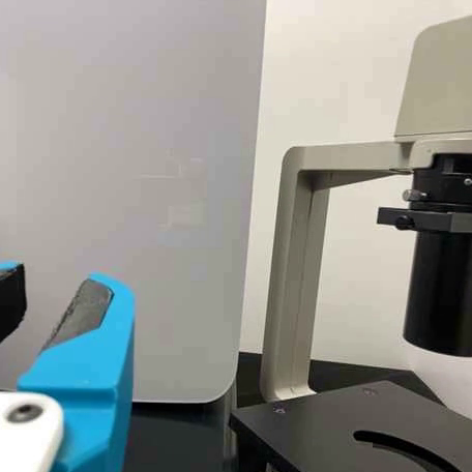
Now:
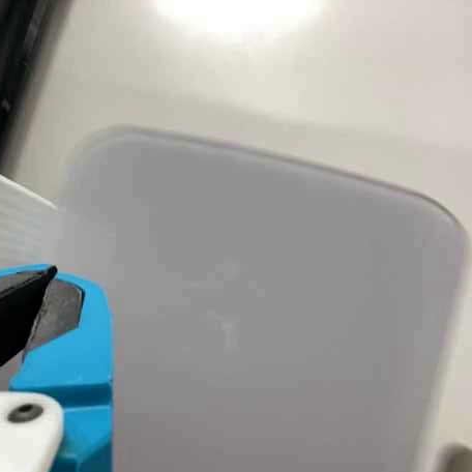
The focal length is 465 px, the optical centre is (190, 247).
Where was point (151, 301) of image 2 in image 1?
[34, 83]
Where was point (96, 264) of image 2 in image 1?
out of view
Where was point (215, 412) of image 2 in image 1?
[105, 158]
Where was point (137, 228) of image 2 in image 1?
[5, 22]
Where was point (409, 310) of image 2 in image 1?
[232, 38]
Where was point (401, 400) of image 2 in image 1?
[235, 111]
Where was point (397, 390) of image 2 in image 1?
[232, 104]
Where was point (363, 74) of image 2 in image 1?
out of view
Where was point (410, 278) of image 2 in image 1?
[229, 12]
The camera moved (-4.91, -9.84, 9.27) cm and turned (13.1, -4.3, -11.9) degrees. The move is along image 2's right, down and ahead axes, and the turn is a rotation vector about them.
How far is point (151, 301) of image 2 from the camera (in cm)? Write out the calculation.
In image 1: (34, 83)
Lens distortion: small
Without the rotation = (34, 83) rotated by (-13.1, 4.3, 11.9) degrees = (103, 174)
Parallax in y = 174 - 301 = -127 px
Pixels from centre = 174 - 247 = -73 px
Depth = (focal length * move down - pixels from centre * move ahead) / parallax = (465 * (-9.84) - (-73) * 9.27) / (-127) = (-4575.6 - (-676.71)) / (-127) = -3898.89 / (-127) = 30.7 cm
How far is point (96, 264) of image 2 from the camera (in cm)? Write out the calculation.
In image 1: out of view, so can't triangulate
Depth by eye ≈ 32.0 cm
